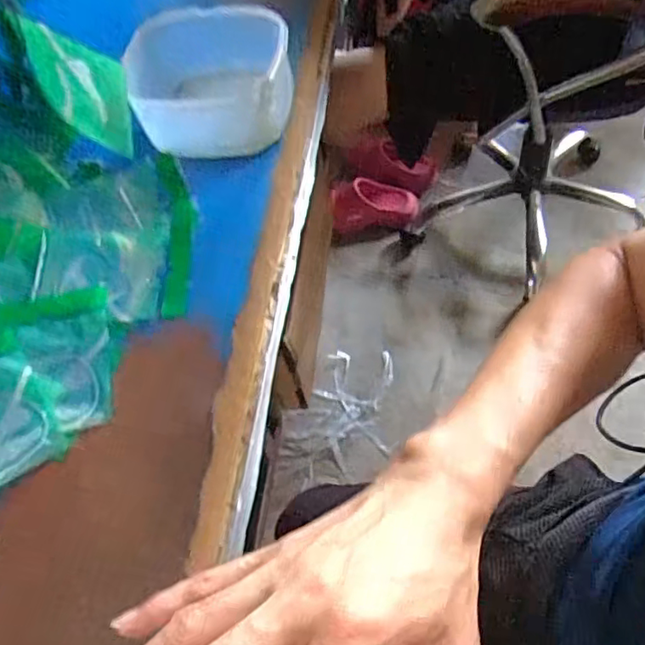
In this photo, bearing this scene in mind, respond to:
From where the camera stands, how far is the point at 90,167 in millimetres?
650

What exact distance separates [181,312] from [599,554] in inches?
15.67

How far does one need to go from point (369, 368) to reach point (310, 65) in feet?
2.34

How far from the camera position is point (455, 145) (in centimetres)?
162.7

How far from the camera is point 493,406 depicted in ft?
0.98

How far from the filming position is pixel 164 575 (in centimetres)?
40.4

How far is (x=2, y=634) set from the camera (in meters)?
0.40

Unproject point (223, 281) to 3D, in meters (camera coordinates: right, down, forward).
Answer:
(-0.084, -0.033, 0.545)

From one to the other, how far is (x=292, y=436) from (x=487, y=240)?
0.72 meters

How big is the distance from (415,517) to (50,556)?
29.9 cm

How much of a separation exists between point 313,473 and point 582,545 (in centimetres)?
82.5

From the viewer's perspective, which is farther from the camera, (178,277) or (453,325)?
(453,325)

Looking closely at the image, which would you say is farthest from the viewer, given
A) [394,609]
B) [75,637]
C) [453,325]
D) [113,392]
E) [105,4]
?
[453,325]

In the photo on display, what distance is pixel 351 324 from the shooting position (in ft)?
4.56

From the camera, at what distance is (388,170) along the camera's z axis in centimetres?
166.4

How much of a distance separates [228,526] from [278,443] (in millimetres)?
817

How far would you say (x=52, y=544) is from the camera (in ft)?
1.41

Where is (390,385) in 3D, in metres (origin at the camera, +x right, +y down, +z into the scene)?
(0.157, 0.144, 1.276)

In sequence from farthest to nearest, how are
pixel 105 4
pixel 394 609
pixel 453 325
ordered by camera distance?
pixel 453 325 → pixel 105 4 → pixel 394 609

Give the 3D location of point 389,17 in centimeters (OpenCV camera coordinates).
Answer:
(14.0, -58.4, 118.2)

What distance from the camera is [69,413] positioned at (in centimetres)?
48.1

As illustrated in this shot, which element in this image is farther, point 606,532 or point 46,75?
point 46,75
